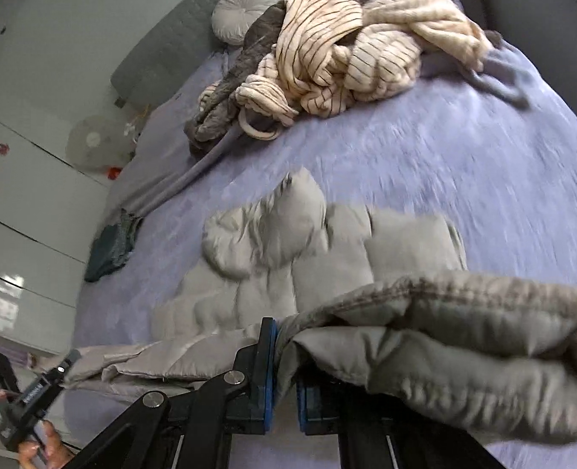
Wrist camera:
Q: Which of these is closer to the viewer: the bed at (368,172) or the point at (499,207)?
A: point at (499,207)
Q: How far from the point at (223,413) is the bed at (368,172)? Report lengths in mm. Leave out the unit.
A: 371
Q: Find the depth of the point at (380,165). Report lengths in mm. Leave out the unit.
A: 366
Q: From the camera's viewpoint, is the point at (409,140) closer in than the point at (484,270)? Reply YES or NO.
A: NO.
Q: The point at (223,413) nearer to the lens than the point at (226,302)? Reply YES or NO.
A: YES.
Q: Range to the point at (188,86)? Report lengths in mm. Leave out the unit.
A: 1173
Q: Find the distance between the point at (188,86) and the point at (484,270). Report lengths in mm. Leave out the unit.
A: 1459
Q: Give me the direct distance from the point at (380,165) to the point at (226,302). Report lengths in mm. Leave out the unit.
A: 300
